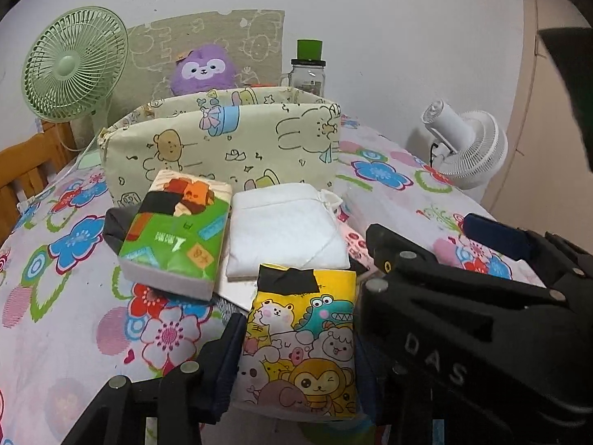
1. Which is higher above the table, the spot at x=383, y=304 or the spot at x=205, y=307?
the spot at x=383, y=304
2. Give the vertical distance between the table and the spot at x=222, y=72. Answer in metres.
0.116m
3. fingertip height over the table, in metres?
0.016m
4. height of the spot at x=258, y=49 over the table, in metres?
0.169m
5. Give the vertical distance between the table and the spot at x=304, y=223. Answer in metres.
0.040m
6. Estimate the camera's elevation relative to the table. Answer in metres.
0.132m
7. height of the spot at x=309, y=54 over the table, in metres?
0.153m
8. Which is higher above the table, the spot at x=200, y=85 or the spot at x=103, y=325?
the spot at x=200, y=85
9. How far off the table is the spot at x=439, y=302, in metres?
0.083m
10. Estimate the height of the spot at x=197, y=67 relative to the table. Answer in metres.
0.135m
